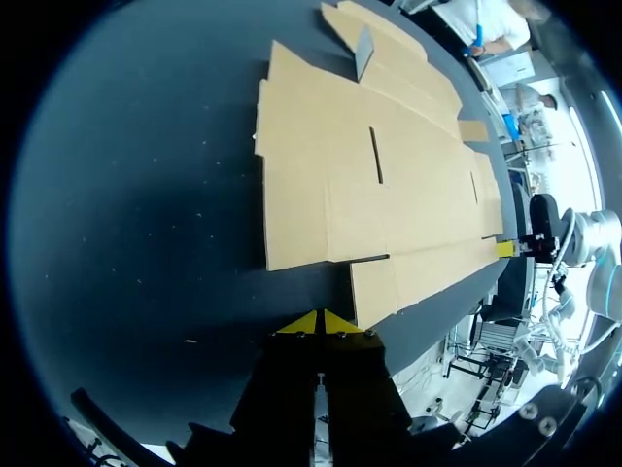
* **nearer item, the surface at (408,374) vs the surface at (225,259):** the surface at (225,259)
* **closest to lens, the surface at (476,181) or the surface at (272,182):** the surface at (272,182)
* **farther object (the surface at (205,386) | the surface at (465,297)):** the surface at (465,297)
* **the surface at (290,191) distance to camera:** 9.6 cm
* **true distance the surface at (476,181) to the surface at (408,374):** 162.4 cm
